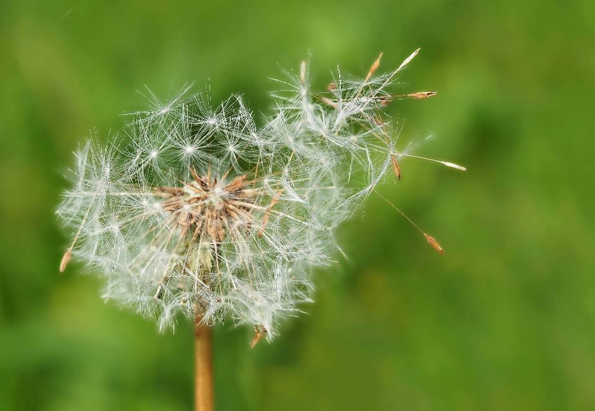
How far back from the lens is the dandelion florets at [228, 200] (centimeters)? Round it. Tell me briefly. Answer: The distance from the camera to the dandelion florets at [228, 200] is 9 centimeters.
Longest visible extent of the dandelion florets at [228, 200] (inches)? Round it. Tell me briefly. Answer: Along its longest axis, the dandelion florets at [228, 200] measures 2 inches.
